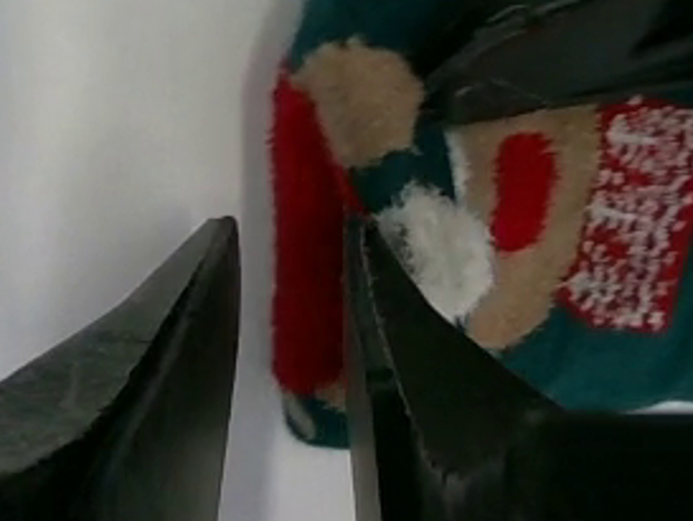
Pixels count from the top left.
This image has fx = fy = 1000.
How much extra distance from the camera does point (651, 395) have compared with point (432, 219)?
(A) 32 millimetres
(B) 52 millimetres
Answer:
A
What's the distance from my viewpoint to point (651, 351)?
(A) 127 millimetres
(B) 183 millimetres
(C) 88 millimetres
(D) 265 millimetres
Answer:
B
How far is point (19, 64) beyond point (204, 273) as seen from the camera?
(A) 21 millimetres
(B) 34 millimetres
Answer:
A
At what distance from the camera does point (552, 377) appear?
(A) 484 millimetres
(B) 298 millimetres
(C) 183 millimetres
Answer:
C
